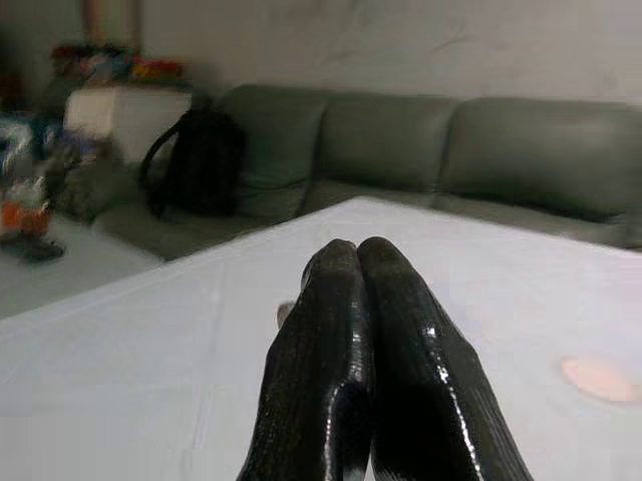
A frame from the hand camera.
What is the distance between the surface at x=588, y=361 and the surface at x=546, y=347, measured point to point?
approx 2.9 centimetres
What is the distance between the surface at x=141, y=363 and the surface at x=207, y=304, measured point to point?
approx 8.9 centimetres
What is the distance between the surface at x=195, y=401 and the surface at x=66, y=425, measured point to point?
approx 6.6 centimetres
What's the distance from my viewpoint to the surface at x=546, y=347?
Close to 32.6 centimetres.
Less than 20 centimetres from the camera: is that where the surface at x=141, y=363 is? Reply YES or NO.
NO
